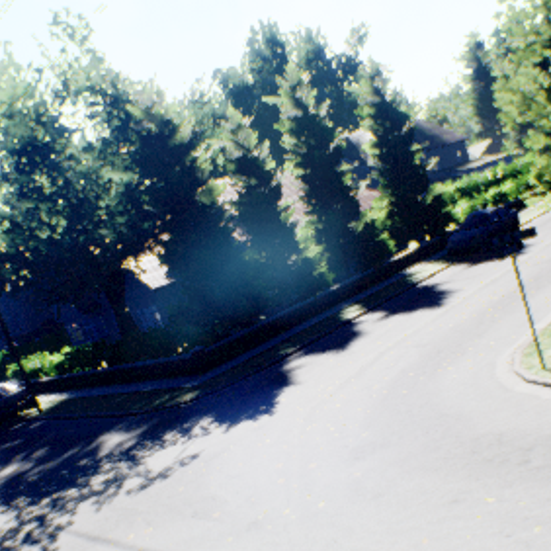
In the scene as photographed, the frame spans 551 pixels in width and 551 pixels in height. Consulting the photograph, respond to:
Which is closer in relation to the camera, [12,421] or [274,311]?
[12,421]

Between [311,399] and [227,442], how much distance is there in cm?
228

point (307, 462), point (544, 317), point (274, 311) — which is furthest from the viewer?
point (274, 311)

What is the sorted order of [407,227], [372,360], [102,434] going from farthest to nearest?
[407,227] → [102,434] → [372,360]

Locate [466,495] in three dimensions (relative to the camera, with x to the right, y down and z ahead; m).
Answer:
(2.41, 2.80, 7.61)

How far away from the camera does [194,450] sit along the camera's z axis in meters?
13.5

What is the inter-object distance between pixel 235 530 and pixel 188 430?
21.9ft

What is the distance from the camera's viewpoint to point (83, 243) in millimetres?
24541

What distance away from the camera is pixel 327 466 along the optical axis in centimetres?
1006

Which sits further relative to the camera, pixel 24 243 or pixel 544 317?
pixel 24 243

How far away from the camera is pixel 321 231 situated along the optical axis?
30219mm

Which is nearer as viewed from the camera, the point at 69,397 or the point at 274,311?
the point at 69,397

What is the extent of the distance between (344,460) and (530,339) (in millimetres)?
5321

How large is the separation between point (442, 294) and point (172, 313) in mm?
10606

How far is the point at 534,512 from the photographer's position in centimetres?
674

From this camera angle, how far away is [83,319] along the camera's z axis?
46.6 m

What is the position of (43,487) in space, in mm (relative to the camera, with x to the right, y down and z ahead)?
(-5626, 5194, 14695)

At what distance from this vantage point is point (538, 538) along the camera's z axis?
626 centimetres

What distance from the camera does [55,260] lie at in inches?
1017

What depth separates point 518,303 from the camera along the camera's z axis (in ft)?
54.9

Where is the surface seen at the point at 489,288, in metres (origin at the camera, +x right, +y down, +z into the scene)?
(6.85, 0.51, 20.08)

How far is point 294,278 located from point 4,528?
1707cm

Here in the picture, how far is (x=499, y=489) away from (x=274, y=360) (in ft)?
41.9
